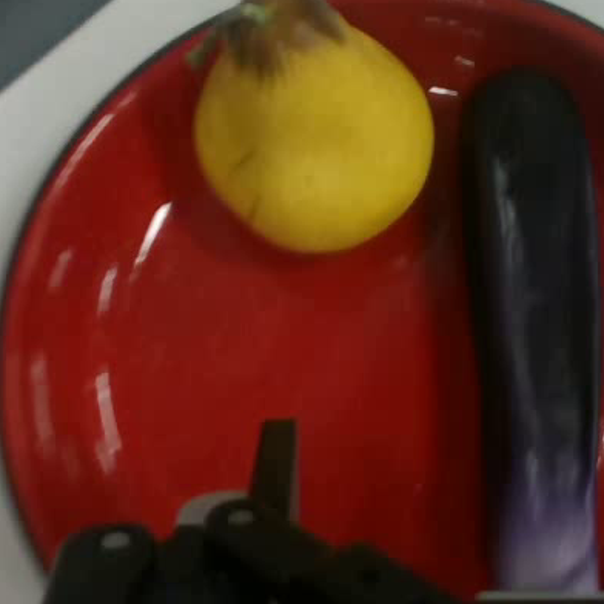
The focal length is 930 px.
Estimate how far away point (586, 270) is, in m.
0.269
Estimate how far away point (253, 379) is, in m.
0.286
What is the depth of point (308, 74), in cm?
24.3
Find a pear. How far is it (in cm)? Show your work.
Location: (313, 145)
Opposite edges: (206, 40), (402, 212)
Size in the image = sqrt((402 - 206)**2 + (212 - 40)**2) = 261 px
True size ~ 7.5 cm
Distance from the camera = focal length * true size / size in the image = 930 * 7.5 / 261 = 26.7 cm
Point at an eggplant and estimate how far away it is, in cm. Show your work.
Location: (533, 308)
Opposite edges: (474, 337), (600, 327)
Size in the image = sqrt((600 - 474)**2 + (337 - 327)**2) = 126 px
True size ~ 3.6 cm
Distance from the camera = focal length * true size / size in the image = 930 * 3.6 / 126 = 26.6 cm
